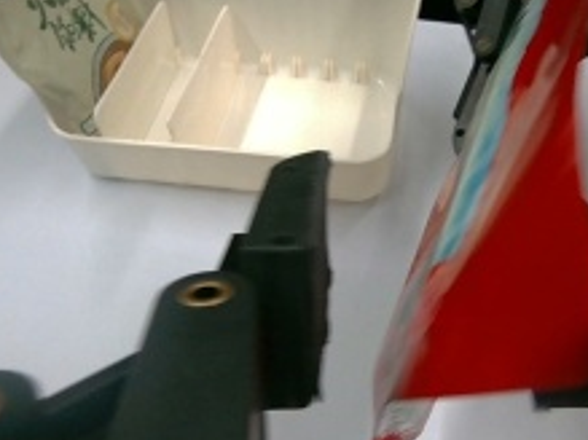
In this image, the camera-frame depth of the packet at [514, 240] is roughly 3 in.
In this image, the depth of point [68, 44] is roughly 16 in.
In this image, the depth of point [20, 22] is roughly 14 in.
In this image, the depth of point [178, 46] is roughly 19 in.
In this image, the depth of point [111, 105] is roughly 16 in.
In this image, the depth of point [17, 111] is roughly 19 in.
